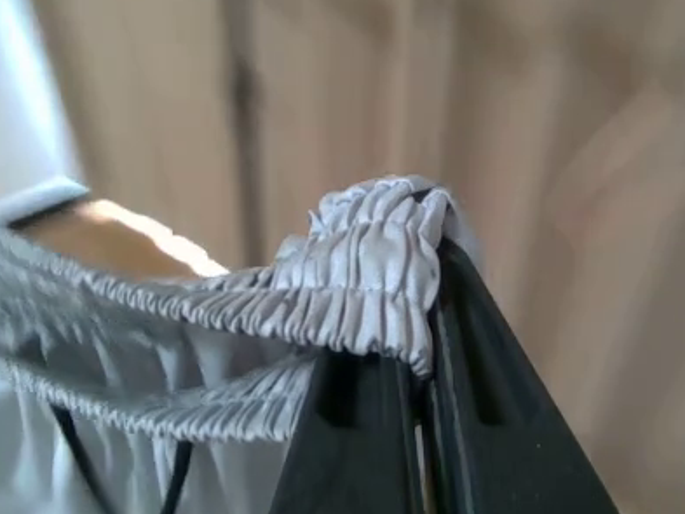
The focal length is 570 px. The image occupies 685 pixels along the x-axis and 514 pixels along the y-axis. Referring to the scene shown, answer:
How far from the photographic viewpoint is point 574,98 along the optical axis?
694 millimetres

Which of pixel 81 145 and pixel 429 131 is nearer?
pixel 429 131

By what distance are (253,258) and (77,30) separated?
0.60 m

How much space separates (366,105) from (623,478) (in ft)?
2.54

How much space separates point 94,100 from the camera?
1.31 m

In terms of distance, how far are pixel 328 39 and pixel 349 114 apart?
116mm

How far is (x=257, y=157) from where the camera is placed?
1.09 meters

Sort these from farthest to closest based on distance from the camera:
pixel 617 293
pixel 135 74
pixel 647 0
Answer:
pixel 135 74 > pixel 617 293 > pixel 647 0

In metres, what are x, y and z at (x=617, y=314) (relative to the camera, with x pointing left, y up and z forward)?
(-0.406, -0.085, 0.812)

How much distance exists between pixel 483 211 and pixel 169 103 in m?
0.68

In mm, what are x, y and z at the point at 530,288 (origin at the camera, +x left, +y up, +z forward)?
(-295, -49, 868)

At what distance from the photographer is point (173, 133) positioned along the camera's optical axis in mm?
1213

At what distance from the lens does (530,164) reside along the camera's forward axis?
0.77 metres

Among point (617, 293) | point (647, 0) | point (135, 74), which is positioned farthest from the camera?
point (135, 74)

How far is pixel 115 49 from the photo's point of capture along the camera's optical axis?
1.18 m

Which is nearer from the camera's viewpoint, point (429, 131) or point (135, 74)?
point (429, 131)

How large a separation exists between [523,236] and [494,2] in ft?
1.07

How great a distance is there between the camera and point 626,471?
37.20 inches

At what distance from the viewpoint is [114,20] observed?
1.14 metres

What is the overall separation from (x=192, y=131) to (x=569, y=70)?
0.76m

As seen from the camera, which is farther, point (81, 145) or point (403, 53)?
point (81, 145)

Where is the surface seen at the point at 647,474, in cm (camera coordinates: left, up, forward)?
(-52.2, -37.2, 92.8)

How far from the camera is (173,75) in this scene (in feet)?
3.65
